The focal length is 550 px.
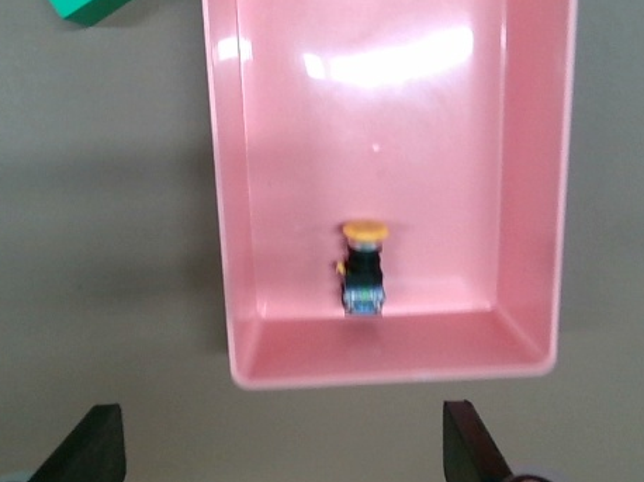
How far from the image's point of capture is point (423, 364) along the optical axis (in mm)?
419

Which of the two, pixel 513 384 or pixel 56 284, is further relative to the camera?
pixel 513 384

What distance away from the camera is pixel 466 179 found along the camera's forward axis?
467 millimetres

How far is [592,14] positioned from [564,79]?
12.1 cm

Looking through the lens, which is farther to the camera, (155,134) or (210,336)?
(210,336)

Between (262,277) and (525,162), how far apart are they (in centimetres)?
24.2

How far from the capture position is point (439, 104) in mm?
450

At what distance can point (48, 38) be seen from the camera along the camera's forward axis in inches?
16.89

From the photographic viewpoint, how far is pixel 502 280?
1.585ft

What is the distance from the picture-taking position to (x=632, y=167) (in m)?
0.47

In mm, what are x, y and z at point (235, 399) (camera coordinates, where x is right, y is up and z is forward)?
(-82, -149, 520)

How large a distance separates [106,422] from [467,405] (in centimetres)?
9.2

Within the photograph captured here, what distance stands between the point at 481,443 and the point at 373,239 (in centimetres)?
32.5

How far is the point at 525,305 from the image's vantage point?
447 mm

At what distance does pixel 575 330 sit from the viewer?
1.669ft

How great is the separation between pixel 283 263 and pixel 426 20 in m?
0.24

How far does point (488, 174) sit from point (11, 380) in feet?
1.55

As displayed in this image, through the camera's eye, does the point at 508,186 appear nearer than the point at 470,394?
Yes

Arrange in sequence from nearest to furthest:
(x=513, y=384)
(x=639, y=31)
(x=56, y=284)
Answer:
(x=639, y=31)
(x=56, y=284)
(x=513, y=384)

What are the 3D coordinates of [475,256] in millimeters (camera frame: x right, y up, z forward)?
(137, -13, 487)

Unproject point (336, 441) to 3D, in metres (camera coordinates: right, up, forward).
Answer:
(0.014, -0.194, 0.535)

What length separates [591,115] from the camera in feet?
1.50

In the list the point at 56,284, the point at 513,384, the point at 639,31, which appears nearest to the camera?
the point at 639,31
